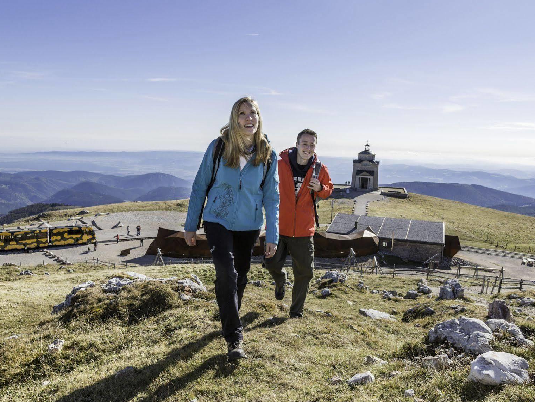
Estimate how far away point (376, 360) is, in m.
4.695
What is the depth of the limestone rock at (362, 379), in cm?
397.5
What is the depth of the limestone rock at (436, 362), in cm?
410.9
